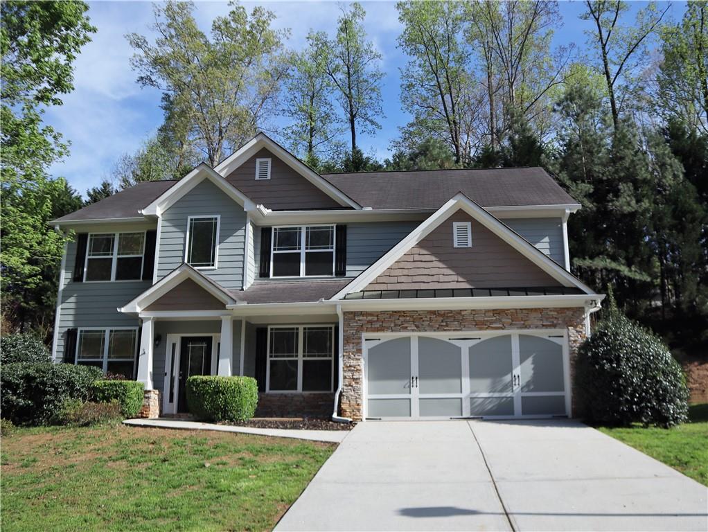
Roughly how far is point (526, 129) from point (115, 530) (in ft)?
70.8

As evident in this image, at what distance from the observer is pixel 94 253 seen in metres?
16.3

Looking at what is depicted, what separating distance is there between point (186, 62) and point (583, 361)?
81.5 ft

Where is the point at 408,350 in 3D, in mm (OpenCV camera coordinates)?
(1249, 1934, 12789)

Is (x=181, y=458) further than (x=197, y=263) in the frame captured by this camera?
No

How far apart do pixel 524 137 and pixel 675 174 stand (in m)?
5.66

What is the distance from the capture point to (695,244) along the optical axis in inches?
726

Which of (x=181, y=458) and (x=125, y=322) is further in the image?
(x=125, y=322)

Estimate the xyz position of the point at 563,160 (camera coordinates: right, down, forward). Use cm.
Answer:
(802, -404, 2130)

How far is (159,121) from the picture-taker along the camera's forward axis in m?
29.9

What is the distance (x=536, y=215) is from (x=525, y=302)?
3743 mm

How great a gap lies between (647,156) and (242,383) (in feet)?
54.9

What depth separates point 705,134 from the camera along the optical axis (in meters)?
21.8

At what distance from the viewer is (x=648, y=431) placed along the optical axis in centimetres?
996

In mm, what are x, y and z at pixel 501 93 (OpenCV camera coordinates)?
(8055, -9375, 30312)

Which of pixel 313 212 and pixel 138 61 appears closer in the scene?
pixel 313 212

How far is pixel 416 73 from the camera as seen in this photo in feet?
102

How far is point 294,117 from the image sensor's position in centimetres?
3117

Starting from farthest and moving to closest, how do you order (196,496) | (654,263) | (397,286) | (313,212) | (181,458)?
1. (654,263)
2. (313,212)
3. (397,286)
4. (181,458)
5. (196,496)

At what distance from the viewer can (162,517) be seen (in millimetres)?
5926

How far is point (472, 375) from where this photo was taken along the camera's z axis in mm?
12648

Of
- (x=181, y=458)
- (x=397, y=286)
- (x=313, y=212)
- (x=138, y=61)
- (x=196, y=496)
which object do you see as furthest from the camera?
(x=138, y=61)

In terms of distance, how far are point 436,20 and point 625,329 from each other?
77.7 feet
